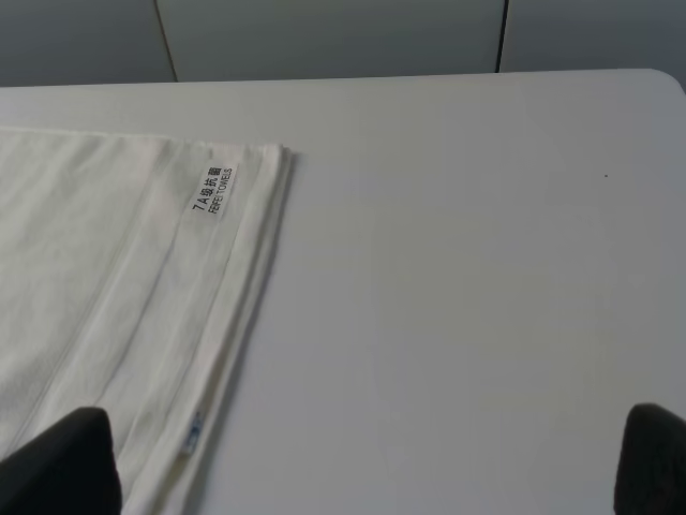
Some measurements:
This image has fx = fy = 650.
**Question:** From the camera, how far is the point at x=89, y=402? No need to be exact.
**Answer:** 399 millimeters.

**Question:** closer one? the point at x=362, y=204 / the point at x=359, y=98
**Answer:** The point at x=362, y=204.

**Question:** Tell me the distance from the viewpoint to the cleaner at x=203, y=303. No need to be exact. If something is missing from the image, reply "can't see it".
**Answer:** can't see it

